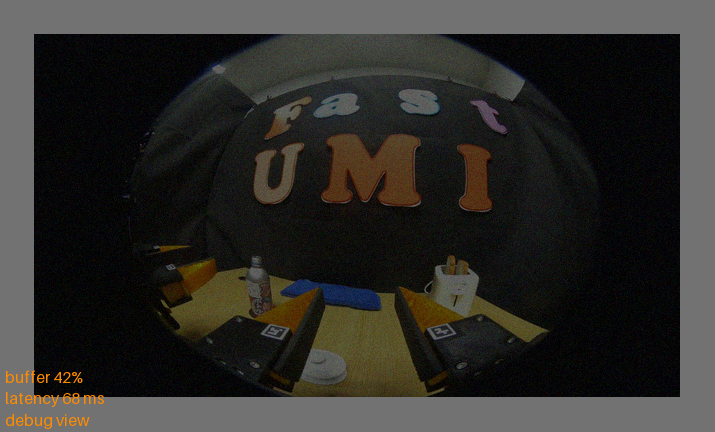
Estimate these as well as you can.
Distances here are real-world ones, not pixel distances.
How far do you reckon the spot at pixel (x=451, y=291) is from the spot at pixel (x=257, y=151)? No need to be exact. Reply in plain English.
~115 cm

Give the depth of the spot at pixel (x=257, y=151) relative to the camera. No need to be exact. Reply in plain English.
74 cm.

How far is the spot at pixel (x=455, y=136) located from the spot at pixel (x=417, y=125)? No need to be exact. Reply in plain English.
The distance is about 17 cm.

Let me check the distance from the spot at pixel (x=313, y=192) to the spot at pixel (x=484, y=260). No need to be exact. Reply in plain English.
They're about 77 cm apart.

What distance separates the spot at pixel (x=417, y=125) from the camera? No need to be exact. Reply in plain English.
Estimated at 54 cm.

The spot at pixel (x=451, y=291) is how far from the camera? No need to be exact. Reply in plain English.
Looks like 32 cm.

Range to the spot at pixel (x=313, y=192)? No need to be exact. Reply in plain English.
I'd say 65 cm.

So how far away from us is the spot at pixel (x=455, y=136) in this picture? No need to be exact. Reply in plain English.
Looks like 49 cm.

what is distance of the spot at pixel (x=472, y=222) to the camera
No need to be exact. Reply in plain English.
Approximately 49 cm.

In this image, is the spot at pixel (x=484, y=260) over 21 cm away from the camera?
yes

